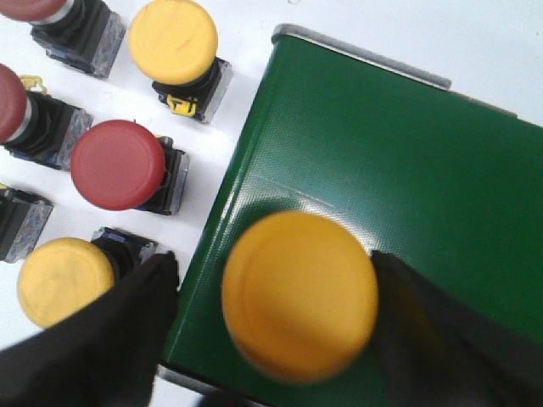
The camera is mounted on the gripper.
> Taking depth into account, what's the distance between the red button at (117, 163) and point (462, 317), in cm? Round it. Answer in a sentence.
The Euclidean distance from the red button at (117, 163) to point (462, 317) measures 14 cm.
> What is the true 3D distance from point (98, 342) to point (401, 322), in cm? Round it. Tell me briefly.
Straight-line distance, point (98, 342) to point (401, 322): 7 cm.
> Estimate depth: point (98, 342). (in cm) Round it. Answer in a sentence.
The distance between the lens and point (98, 342) is 8 cm.
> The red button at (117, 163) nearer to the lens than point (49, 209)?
yes
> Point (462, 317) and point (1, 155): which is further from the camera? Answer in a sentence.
Seen from the camera, of point (462, 317) and point (1, 155) the further one is point (1, 155).
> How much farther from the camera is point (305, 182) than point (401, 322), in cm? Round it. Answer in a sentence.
In this image, point (305, 182) is behind point (401, 322) by roughly 8 cm.
